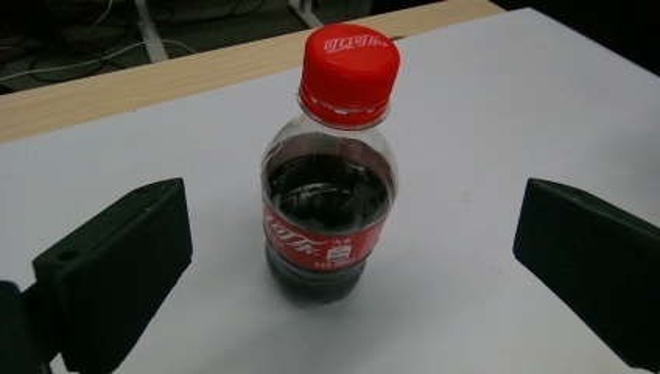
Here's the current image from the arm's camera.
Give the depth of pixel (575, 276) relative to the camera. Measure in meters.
0.078 m
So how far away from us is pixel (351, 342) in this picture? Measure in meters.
0.203 m
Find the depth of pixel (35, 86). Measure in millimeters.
1094 mm
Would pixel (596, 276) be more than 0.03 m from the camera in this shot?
yes
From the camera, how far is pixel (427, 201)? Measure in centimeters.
27.4 cm
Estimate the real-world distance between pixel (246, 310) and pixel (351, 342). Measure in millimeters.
66 mm
